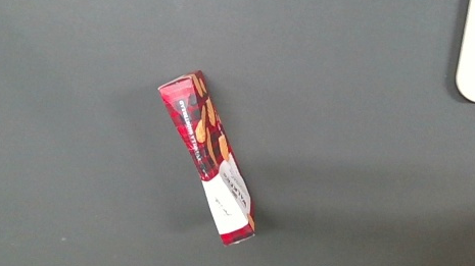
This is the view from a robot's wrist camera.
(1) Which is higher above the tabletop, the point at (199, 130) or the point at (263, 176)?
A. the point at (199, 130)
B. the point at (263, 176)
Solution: A
